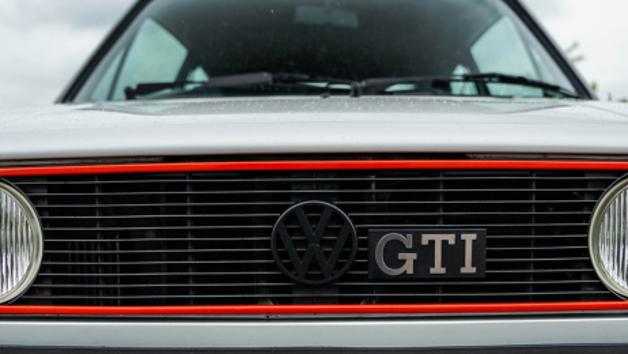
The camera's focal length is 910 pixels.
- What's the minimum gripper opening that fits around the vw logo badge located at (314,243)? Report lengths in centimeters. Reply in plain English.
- For the vw logo badge located at (314,243), the width is 9.2 cm.
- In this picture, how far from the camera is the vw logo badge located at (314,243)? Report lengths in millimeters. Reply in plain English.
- The camera is separated from the vw logo badge located at (314,243) by 986 mm.
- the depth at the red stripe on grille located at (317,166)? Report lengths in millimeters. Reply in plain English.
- Relative to the camera, the red stripe on grille located at (317,166) sits at a depth of 982 mm.
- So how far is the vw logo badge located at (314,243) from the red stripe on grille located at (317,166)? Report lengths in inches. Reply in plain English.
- The red stripe on grille located at (317,166) lies at a distance from the vw logo badge located at (314,243) of about 3.2 in.
